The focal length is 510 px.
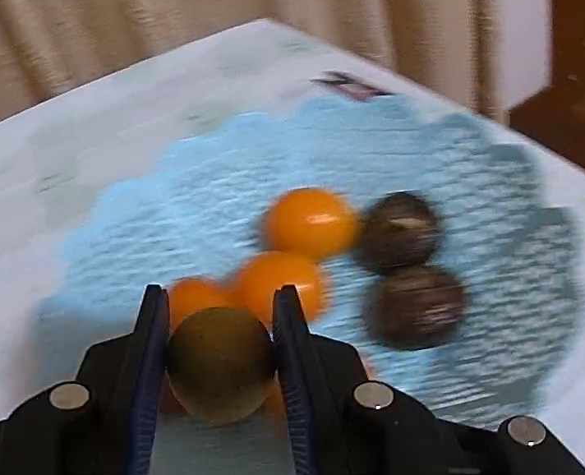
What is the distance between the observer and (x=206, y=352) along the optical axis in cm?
11.2

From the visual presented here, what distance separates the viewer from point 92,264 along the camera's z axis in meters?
0.22

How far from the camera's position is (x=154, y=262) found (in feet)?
0.80

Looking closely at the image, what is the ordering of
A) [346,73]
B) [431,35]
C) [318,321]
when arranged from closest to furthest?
[318,321], [346,73], [431,35]

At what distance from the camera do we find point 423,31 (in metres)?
0.84

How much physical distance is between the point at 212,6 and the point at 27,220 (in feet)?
1.83

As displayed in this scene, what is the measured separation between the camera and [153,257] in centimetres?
24.5

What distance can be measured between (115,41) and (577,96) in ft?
4.98

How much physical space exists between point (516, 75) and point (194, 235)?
51.16 inches

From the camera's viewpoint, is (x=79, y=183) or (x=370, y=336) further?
(x=79, y=183)

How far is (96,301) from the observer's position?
8.34 inches

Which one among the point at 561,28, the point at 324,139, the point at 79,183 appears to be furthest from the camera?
the point at 561,28

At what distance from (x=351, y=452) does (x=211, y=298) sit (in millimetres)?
131

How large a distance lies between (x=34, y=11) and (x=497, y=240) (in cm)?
60.2

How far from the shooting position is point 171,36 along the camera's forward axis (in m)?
0.65

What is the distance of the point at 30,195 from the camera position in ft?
1.19

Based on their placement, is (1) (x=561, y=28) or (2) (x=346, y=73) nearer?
(2) (x=346, y=73)

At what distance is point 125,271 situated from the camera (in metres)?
0.23

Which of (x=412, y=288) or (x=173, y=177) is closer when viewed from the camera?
(x=412, y=288)

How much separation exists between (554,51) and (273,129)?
1421mm

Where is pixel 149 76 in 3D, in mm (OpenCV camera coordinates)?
(-143, -163, 478)

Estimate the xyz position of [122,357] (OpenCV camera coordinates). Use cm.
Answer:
(-3.3, 2.5, 9.5)

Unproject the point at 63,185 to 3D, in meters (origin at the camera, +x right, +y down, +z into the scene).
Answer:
(-0.178, -0.038, 0.364)
